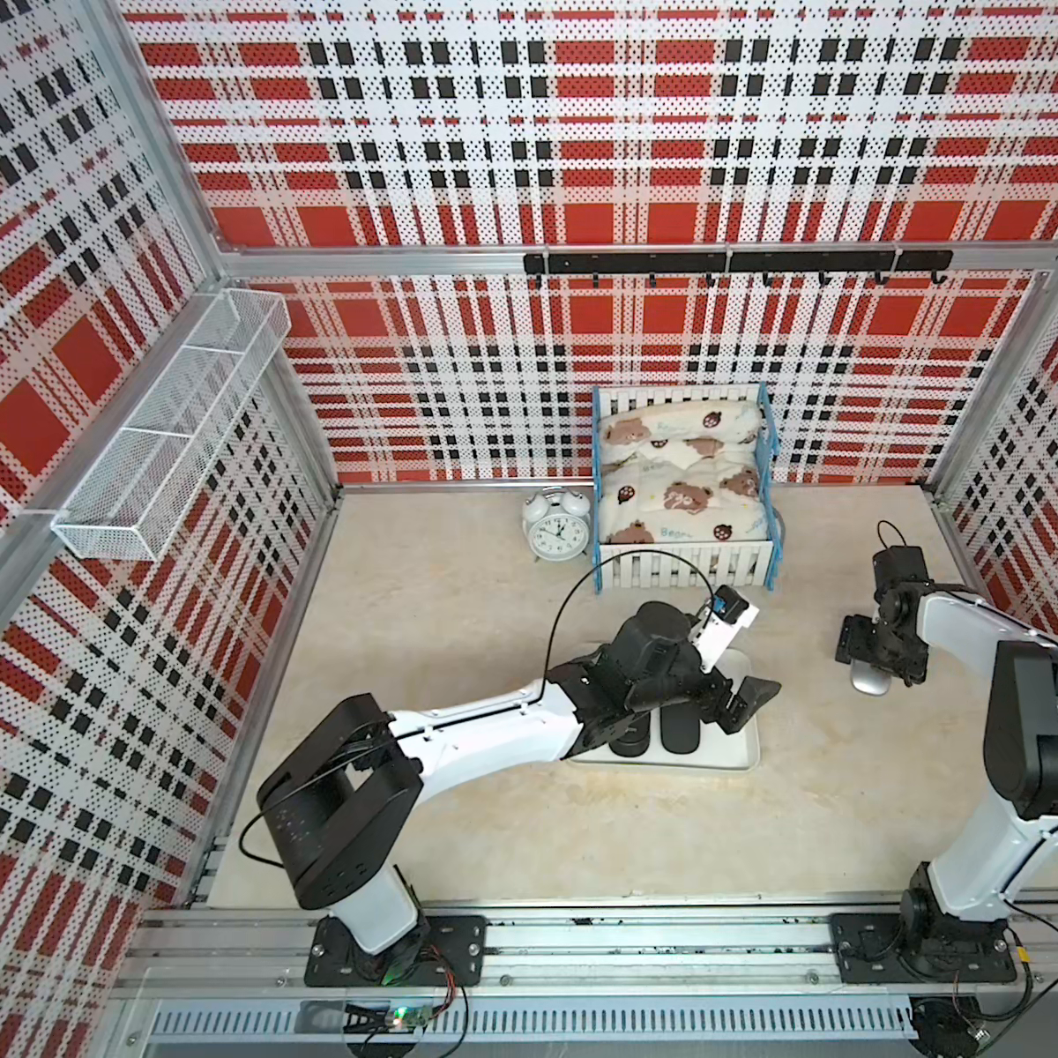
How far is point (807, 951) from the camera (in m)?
0.76
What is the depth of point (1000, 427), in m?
1.10
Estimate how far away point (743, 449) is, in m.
1.14
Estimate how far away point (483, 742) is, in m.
0.53
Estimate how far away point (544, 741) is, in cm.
56.7
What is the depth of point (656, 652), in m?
0.62
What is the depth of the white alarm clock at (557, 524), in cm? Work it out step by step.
Edges: (557, 486), (557, 562)
Actual size ≈ 13.4 cm
Size in pixels = 562 − 486 = 76 px
Focal length ≈ 650 px
Depth = focal length × actual size / size in pixels = 650 × 13.4 / 76 = 114.6 cm
